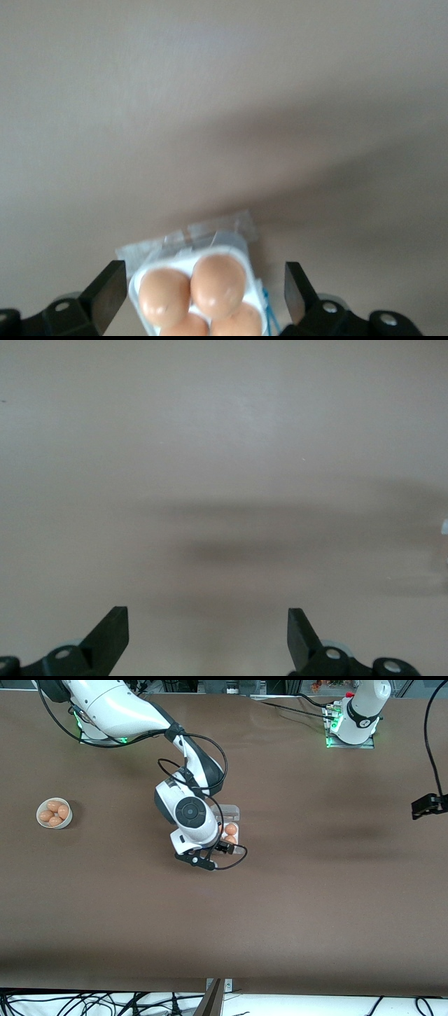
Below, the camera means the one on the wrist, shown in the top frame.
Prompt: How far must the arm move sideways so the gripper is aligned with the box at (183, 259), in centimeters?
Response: It's 2.2 centimeters left.

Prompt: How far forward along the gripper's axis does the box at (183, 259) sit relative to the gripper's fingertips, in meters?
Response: Roughly 0.049 meters.

